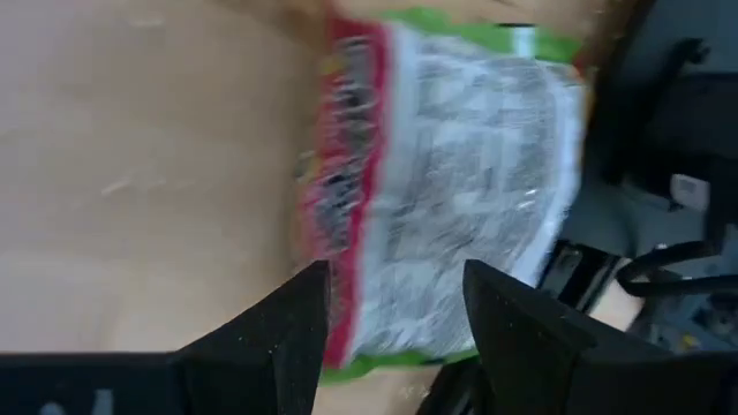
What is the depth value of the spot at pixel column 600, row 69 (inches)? 6.5 in, roughly.
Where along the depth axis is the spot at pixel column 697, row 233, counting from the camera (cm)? About 20.2 cm.
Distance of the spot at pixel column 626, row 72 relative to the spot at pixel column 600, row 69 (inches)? Best guess: 0.4 in.
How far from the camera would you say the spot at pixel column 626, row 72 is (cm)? About 15.8 cm.
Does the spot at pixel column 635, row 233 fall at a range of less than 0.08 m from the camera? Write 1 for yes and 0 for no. 0
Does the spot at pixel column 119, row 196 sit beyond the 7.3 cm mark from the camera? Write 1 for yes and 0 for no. 1
